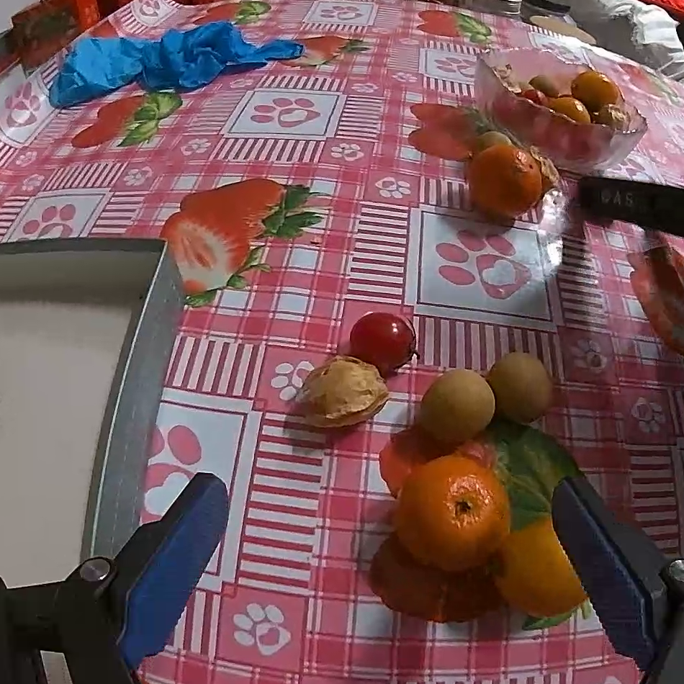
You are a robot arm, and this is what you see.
Query: Between saying the orange near 450,518 is on the photo's right and saying it is on the photo's left, which is the mistake, the first or the second?
Result: the second
Query: If this photo were flipped upside down, would the orange near 450,518 appear below the tan husked fruit near 458,404?
Result: no
